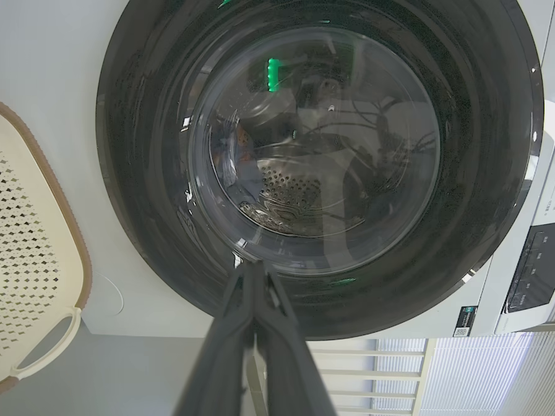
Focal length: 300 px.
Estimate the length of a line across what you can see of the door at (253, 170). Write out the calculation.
Real span ≈ 44.3 cm
Opposite edges: (102, 170), (526, 170)
Span in pixels = 526 − 102 = 424 px
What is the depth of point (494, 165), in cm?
28.8
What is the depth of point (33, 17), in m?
0.31
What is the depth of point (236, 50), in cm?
30.7
